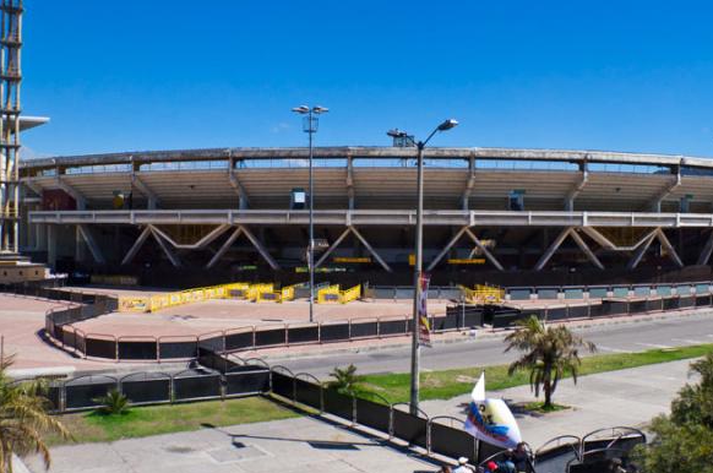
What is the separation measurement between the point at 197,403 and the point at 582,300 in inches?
1516

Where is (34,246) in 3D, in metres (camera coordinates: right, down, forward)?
(-37.25, 1.18, 79.44)

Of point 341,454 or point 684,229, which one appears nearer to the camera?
point 341,454

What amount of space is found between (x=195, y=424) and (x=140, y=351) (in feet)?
30.8

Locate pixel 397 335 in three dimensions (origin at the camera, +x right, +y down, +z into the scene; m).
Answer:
(2.09, 4.99, 34.56)

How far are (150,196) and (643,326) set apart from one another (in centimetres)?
4406

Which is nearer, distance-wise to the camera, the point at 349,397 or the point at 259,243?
the point at 349,397

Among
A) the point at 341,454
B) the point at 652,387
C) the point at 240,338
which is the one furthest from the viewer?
the point at 240,338

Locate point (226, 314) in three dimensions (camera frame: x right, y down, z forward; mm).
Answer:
(-8044, 4790, 42226)

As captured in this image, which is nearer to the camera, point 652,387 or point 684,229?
point 652,387

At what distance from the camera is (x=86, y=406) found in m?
20.4

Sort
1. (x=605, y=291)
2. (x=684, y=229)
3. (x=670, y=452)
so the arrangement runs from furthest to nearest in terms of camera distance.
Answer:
1. (x=684, y=229)
2. (x=605, y=291)
3. (x=670, y=452)

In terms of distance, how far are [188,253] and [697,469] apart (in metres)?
62.4

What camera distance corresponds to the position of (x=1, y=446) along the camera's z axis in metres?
12.4

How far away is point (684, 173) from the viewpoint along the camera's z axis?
65093mm

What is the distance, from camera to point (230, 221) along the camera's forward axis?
190ft

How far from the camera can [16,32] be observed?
63.0 meters

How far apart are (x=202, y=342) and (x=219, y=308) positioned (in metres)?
16.4

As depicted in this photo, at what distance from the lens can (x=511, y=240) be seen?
6511cm

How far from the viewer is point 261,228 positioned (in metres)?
62.2

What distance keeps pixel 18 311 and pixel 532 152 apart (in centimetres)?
3942

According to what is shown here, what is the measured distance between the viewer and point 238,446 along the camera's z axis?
17553 millimetres

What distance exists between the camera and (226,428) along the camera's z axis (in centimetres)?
1916
